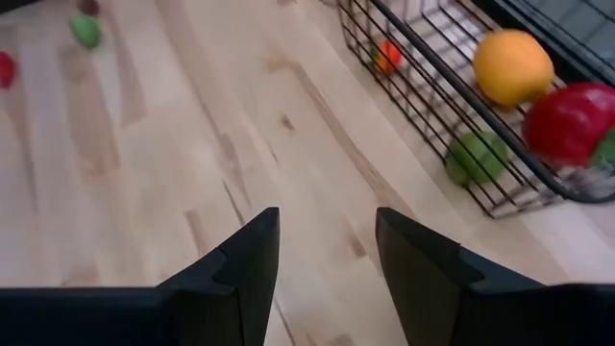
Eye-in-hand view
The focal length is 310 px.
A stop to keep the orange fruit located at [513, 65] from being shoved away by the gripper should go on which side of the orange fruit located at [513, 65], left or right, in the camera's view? right
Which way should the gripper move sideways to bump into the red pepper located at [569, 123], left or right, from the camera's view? right
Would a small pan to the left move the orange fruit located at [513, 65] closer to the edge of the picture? yes
